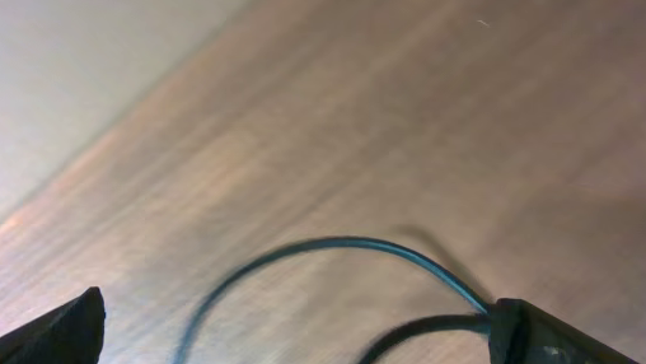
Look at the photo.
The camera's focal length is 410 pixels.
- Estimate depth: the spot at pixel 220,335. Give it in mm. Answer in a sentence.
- From where the picture was taken, the spot at pixel 220,335 is about 246 millimetres away.
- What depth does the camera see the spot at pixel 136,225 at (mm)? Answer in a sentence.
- From where the picture was taken, the spot at pixel 136,225 is about 319 millimetres away.
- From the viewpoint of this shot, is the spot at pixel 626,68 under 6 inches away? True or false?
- false
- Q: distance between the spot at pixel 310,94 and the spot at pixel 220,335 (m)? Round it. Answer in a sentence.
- The segment joining the spot at pixel 310,94 and the spot at pixel 220,335 has a length of 0.18 metres.
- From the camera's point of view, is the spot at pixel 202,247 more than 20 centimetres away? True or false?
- true
